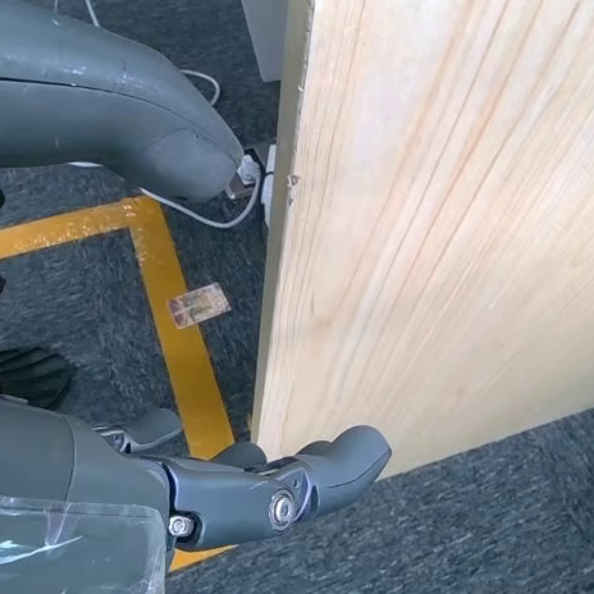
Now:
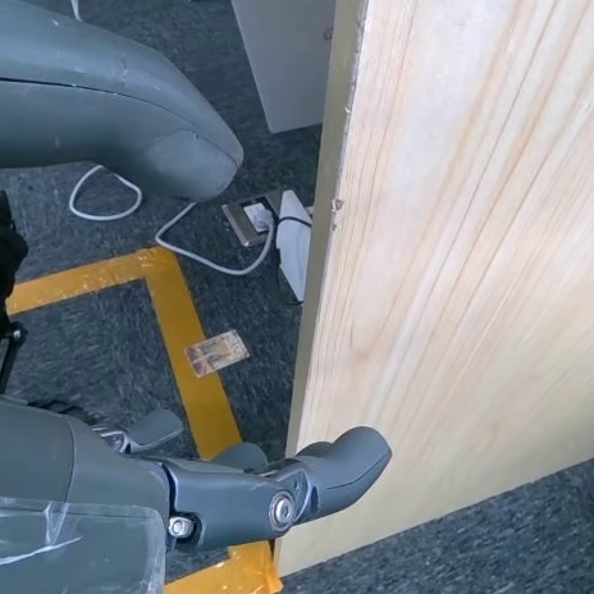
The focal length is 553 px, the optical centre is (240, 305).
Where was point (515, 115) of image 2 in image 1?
[474, 97]
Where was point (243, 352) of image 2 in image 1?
[225, 306]
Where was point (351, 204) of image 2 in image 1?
[307, 179]
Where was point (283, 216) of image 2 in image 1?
[269, 170]
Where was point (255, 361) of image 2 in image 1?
[236, 315]
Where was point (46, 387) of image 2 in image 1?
[28, 334]
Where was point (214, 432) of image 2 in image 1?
[193, 384]
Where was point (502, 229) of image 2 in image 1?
[463, 206]
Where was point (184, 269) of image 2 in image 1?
[169, 220]
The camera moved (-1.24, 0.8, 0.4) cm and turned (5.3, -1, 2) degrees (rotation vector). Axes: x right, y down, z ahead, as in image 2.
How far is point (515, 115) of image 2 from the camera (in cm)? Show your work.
In image 1: (474, 97)
Lens distortion: small
Without the rotation = (474, 97) rotated by (-5.3, 1, -2) degrees = (472, 144)
Disparity in x = 472 - 515 = -43 px
Pixels from centre = 472 - 240 = 232 px
Depth = (focal length * move right - pixels from centre * move ahead) / disparity = (553 * (-1.24) - 232 * 0.4) / (-43) = (-685.72 - 92.8) / (-43) = -778.52 / (-43) = 18.1 cm
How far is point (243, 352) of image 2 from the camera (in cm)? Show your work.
In image 1: (225, 306)
Lens distortion: small
Without the rotation = (225, 306) rotated by (-5.3, 1, -2) degrees = (236, 358)
Disparity in x = 236 - 243 = -7 px, too small to triangulate
Depth by eye: about 84.6 cm
